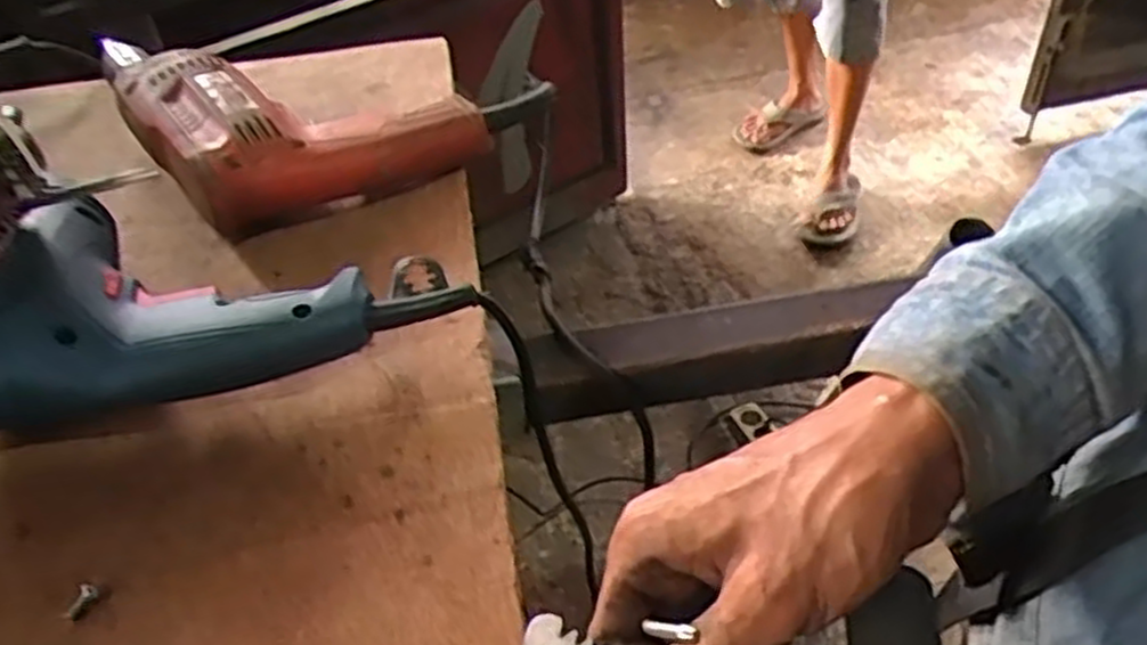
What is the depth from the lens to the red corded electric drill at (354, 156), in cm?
58.2
